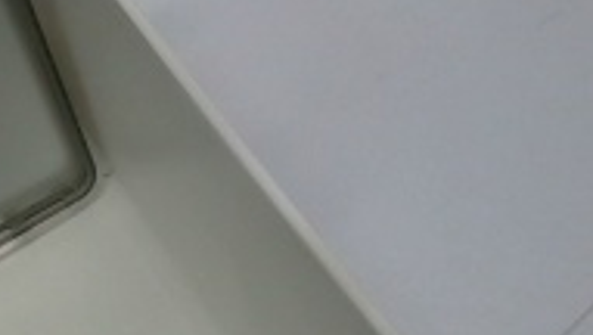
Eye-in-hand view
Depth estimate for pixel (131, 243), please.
About 22.2 cm
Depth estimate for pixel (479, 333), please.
About 22.8 cm
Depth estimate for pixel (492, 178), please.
About 26.2 cm
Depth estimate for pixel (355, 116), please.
About 26.7 cm
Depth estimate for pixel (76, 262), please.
About 21.6 cm
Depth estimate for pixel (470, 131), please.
About 27.2 cm
